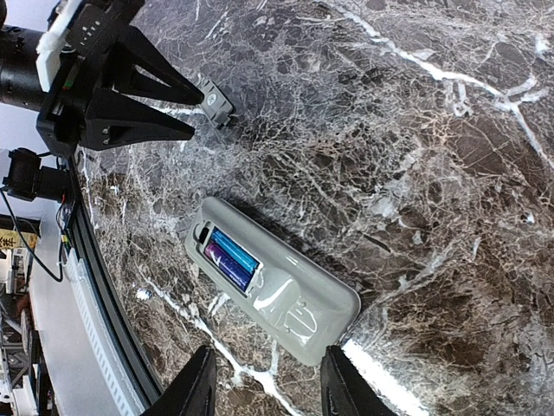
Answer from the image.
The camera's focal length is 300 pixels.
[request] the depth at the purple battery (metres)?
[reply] 0.188
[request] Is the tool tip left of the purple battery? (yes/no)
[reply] No.
